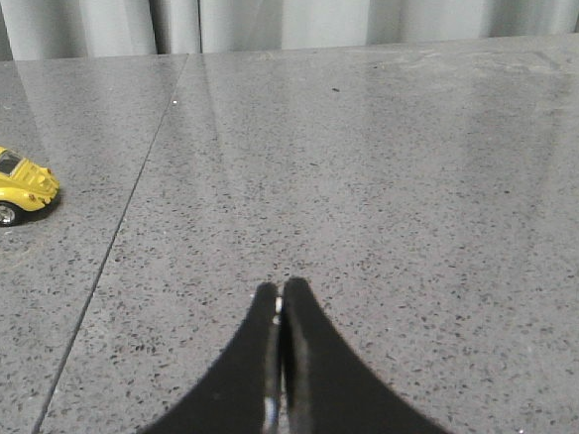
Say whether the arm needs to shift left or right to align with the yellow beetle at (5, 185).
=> My answer: left.
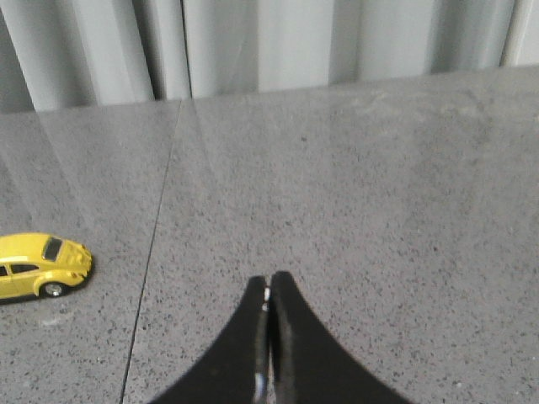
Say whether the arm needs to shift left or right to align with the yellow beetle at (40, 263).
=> My answer: left.
